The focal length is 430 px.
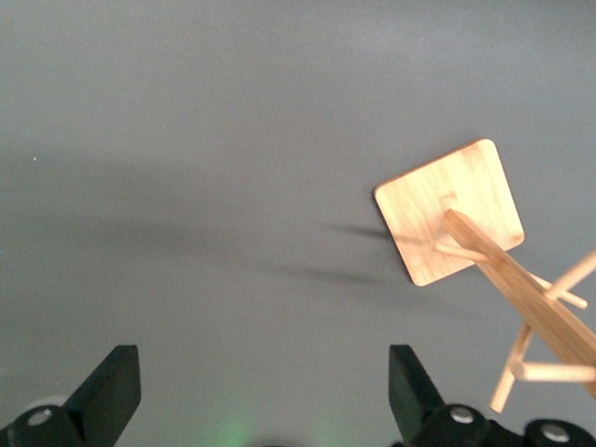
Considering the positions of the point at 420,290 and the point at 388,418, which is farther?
the point at 388,418

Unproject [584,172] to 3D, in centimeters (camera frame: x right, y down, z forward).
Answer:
(37.1, -6.7, 55.9)

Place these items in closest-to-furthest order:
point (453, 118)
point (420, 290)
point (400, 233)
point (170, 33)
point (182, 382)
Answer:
1. point (170, 33)
2. point (453, 118)
3. point (400, 233)
4. point (420, 290)
5. point (182, 382)

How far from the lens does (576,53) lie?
507 millimetres

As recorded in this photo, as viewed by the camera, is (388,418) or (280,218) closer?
(280,218)

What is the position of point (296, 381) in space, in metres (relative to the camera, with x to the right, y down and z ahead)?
(-0.002, 0.242, 0.661)

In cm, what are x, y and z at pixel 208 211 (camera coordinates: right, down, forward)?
(-11.8, -1.6, 56.2)

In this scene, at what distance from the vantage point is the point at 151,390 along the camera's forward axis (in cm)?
66.0

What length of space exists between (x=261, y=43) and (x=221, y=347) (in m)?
0.427

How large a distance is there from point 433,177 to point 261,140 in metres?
0.222

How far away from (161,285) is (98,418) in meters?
0.498

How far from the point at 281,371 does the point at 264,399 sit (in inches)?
2.31

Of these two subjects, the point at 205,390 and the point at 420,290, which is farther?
the point at 205,390

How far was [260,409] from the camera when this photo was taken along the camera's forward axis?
2.224ft

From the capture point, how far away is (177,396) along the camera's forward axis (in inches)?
26.21

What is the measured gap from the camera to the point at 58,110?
1.674ft

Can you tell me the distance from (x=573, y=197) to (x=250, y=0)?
1.583 feet

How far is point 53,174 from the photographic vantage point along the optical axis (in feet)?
1.766

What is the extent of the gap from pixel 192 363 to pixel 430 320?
359 mm

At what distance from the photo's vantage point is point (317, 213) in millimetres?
567

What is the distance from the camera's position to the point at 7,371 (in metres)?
0.641

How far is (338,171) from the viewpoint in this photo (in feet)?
1.796

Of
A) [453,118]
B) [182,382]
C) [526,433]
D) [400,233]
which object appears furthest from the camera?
[182,382]
